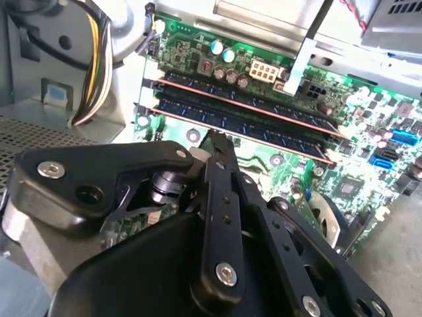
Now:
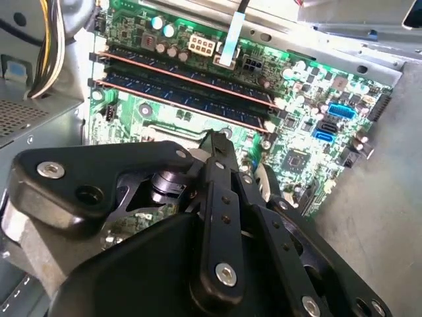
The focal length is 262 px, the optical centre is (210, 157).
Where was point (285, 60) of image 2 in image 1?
[347, 86]
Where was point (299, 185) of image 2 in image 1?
[349, 212]
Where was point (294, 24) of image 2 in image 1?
[356, 48]
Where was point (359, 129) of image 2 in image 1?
[419, 155]
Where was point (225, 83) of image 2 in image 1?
[285, 110]
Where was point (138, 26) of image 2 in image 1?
[194, 50]
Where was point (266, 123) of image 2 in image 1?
[326, 151]
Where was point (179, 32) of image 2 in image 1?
[237, 56]
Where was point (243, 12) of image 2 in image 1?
[312, 38]
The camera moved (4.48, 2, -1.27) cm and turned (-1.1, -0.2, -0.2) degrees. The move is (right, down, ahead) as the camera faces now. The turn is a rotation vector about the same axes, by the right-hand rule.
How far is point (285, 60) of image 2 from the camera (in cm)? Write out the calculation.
In image 1: (347, 86)
Lens distortion: small
Corrected for the turn = (347, 86) rotated by (1.1, 0.2, 0.2) degrees = (349, 81)
Disparity in x = 349 - 285 = 64 px
Pixels from centre = 349 - 210 = 139 px
Depth = (focal length * move right - pixels from centre * move ahead) / disparity = (262 * 4.48 - 139 * (-1.27)) / 64 = (1173.76 - (-176.53)) / 64 = 1350.29 / 64 = 21.1 cm
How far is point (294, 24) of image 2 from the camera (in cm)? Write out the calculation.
In image 1: (356, 48)
Lens distortion: small
Corrected for the turn = (356, 48) rotated by (1.1, 0.2, 0.2) degrees = (359, 42)
Disparity in x = 359 - 294 = 65 px
Pixels from centre = 359 - 210 = 149 px
Depth = (focal length * move right - pixels from centre * move ahead) / disparity = (262 * 4.48 - 149 * (-1.27)) / 65 = (1173.76 - (-189.23)) / 65 = 1362.99 / 65 = 21.0 cm
